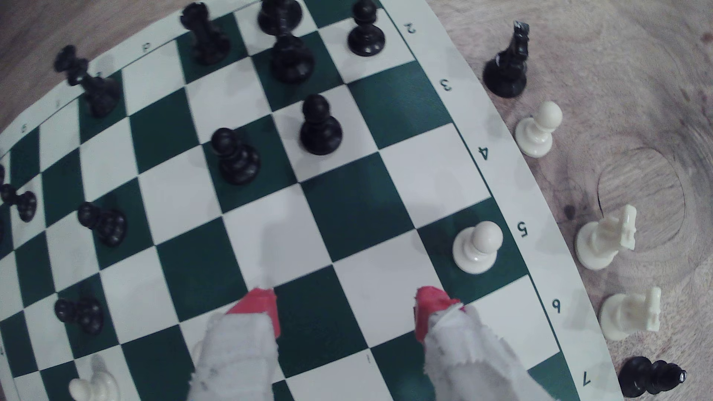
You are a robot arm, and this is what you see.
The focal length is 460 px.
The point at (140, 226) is 0 cm above the work surface.
